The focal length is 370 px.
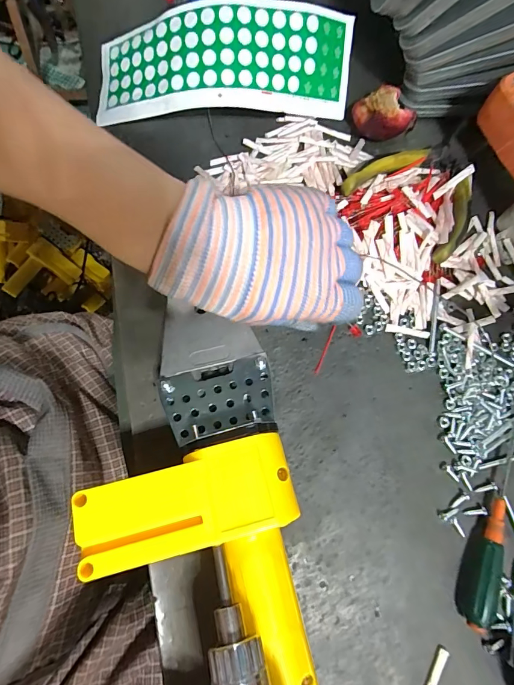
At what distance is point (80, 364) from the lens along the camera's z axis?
0.389m

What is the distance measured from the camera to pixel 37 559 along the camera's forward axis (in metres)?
0.254

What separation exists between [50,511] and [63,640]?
0.111 m

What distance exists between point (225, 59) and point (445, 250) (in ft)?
0.693

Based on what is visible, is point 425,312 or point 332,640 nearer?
point 332,640

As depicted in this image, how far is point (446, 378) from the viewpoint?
0.266 meters

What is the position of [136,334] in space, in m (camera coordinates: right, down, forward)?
(-0.087, -0.005, 0.271)

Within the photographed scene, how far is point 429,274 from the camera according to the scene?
27.8cm

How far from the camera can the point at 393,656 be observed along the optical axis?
0.223m

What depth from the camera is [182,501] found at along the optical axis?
0.194 meters

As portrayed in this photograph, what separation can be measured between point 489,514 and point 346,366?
0.424ft

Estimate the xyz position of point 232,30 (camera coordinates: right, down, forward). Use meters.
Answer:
(-0.018, -0.225, 0.270)

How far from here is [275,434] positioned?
0.709ft

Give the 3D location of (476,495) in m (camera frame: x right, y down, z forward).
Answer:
(0.146, 0.102, 0.249)

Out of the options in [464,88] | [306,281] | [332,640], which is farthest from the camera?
[464,88]

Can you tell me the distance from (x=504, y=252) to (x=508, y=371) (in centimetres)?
9.3

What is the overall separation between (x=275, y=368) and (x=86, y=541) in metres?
0.150

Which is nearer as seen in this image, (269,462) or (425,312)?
(269,462)

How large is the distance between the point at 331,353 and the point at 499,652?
207mm

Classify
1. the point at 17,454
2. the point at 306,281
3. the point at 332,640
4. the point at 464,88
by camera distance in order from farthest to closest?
the point at 464,88 > the point at 17,454 > the point at 332,640 > the point at 306,281

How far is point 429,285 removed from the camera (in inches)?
10.89

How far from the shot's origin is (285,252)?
193 mm

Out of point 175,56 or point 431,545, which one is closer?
point 431,545
